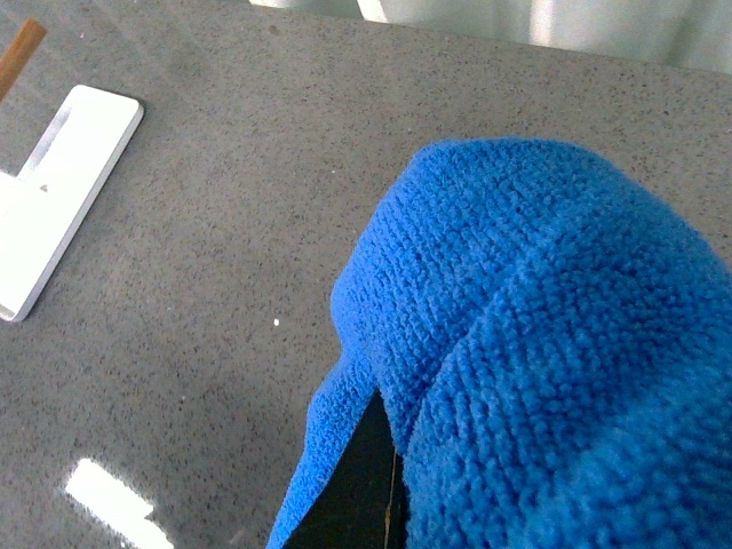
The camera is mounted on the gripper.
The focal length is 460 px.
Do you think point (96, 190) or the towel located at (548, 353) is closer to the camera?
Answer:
The towel located at (548, 353).
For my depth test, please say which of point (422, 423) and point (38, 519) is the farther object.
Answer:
Point (38, 519).
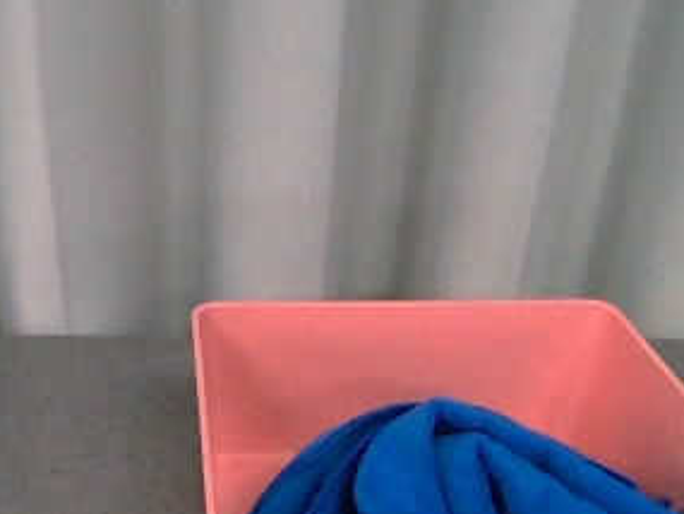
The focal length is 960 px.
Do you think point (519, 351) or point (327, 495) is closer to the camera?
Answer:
Point (327, 495).
